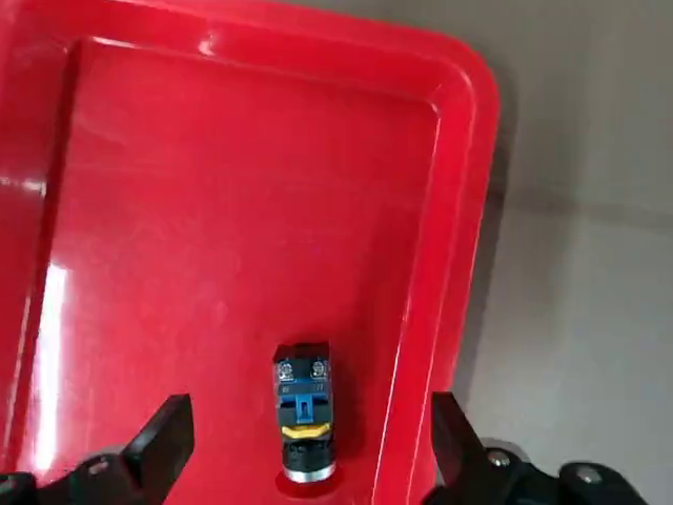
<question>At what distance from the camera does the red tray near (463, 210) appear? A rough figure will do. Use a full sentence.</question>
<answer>The red tray near (463, 210) sits 8 in from the camera.</answer>
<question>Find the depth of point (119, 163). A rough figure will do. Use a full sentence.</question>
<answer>From the lens, point (119, 163) is about 9 in away.</answer>
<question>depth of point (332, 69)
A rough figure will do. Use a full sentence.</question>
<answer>The image puts point (332, 69) at a depth of 9 in.</answer>
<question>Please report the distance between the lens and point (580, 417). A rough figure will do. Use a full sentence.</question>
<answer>Along the camera's viewing axis, point (580, 417) is 10 in out.</answer>
